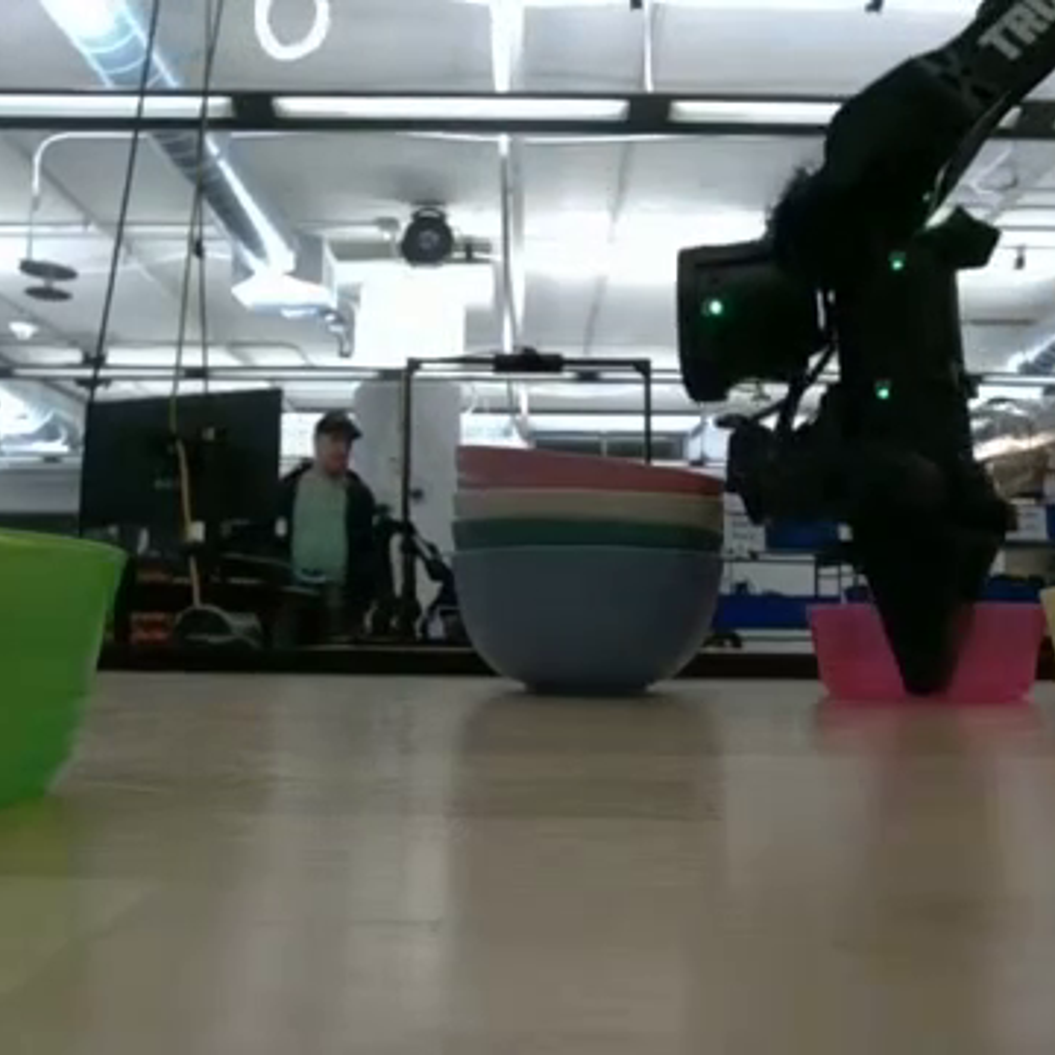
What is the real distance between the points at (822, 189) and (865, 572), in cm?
17.5
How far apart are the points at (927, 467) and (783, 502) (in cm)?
5.6
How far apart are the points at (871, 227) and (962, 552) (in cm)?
17.0
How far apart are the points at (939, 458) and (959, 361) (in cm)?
5.1
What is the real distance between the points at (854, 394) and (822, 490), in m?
0.09
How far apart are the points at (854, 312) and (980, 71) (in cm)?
12.5
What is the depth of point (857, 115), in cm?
43.8
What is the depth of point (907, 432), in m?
0.43
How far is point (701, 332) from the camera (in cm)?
45.8
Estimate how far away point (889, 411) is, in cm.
43.0
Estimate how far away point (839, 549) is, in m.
0.42
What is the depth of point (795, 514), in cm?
38.6
